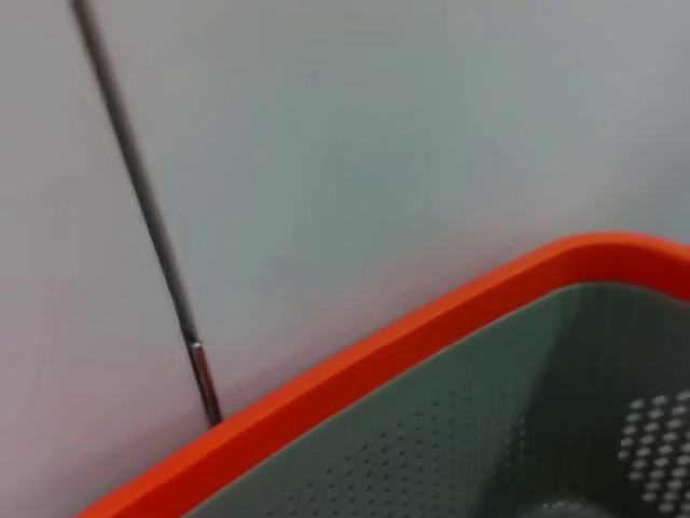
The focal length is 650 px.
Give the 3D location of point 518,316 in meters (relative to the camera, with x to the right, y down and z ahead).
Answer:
(0.087, 0.026, 0.317)

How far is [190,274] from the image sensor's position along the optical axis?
23.7 cm

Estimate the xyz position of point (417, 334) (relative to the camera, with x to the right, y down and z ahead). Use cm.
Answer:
(3.4, 3.0, 28.2)

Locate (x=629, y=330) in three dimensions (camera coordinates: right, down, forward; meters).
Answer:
(0.145, 0.033, 0.329)

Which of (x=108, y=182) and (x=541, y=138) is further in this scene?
(x=541, y=138)

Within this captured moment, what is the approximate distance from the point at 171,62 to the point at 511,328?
0.202 m

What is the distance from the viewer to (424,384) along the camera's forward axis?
300mm

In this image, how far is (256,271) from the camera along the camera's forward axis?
0.253 meters

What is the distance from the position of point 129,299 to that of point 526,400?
0.739 feet

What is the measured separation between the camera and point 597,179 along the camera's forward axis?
35.5 cm

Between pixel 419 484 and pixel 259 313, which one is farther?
pixel 419 484

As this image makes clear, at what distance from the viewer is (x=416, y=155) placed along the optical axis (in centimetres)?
27.3

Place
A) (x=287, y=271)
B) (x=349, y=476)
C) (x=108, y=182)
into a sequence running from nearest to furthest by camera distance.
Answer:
1. (x=108, y=182)
2. (x=287, y=271)
3. (x=349, y=476)

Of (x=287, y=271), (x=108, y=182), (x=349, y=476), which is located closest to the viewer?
(x=108, y=182)

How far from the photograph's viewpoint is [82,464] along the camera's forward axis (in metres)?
0.249

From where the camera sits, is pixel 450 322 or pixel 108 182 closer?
pixel 108 182

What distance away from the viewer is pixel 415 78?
25.5cm

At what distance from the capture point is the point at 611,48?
1.027ft

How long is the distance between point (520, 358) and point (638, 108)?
145mm

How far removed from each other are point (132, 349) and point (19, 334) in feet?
0.127

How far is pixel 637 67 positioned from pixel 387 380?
201mm

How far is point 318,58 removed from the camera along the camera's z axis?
0.745ft

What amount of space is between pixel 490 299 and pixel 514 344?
1.57 inches
